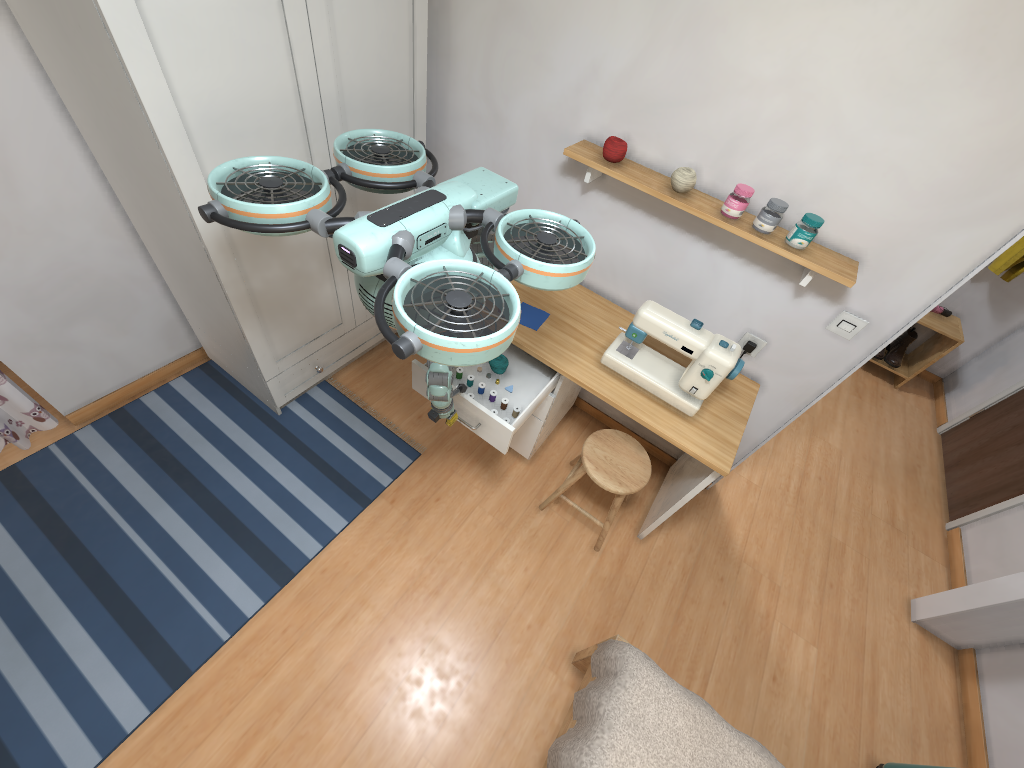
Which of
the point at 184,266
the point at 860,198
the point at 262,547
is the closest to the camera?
the point at 860,198

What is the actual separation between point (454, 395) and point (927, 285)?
1.454 meters

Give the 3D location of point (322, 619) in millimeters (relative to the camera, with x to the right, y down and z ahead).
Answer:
(-704, 875, 1523)

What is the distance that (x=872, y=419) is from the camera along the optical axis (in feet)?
9.101

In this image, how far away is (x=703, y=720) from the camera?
1058 mm

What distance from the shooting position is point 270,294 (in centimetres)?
158.3

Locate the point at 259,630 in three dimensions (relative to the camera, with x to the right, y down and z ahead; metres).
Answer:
(-0.905, 0.884, 1.470)

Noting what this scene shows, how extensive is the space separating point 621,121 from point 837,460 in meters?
2.353

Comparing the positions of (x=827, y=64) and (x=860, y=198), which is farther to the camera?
(x=860, y=198)

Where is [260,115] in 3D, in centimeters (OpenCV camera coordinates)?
(-74.8, -79.9, 121.9)

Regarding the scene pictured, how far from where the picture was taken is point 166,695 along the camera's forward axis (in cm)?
131.7

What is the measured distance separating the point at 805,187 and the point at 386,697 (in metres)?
2.142

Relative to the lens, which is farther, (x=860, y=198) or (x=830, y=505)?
(x=830, y=505)

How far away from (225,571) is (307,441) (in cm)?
60.0

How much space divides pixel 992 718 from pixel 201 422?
3552mm

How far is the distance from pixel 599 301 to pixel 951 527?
2393mm

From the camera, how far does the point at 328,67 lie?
1.296 meters

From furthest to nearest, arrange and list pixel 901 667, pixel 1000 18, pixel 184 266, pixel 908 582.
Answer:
1. pixel 908 582
2. pixel 901 667
3. pixel 184 266
4. pixel 1000 18

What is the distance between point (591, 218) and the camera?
168.7 centimetres

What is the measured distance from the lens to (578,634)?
164.1 centimetres

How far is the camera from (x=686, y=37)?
47.24 inches

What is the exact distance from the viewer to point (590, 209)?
65.66 inches

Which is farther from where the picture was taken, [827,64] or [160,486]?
[160,486]
